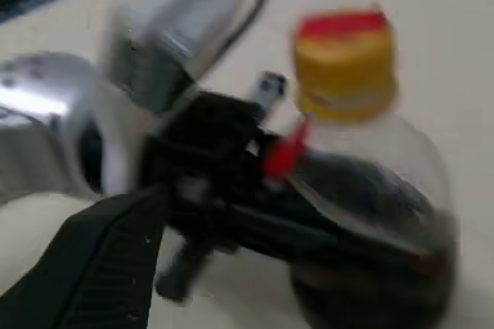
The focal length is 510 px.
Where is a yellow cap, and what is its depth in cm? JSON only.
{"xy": [342, 49], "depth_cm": 14.4}
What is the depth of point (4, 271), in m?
0.311
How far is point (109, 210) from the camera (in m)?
0.080
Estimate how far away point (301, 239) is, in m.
0.198
